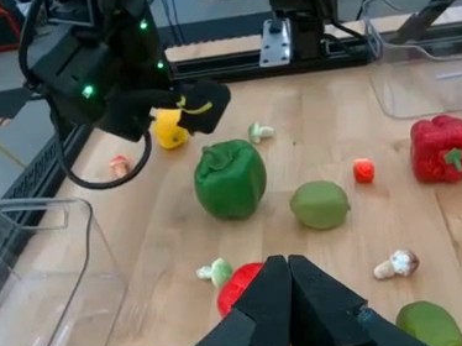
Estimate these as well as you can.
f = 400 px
Q: If the two objects switched spots, which would shift left in the camera's view, the red pepper @ (446,139) or the green pepper @ (231,169)?
A: the red pepper
Q: Suppose this photo were printed on window glass so it reads correctly from indoors. Seen from indoors, is the red pepper @ (446,139) to the right or left of the green pepper @ (231,169)?
A: right
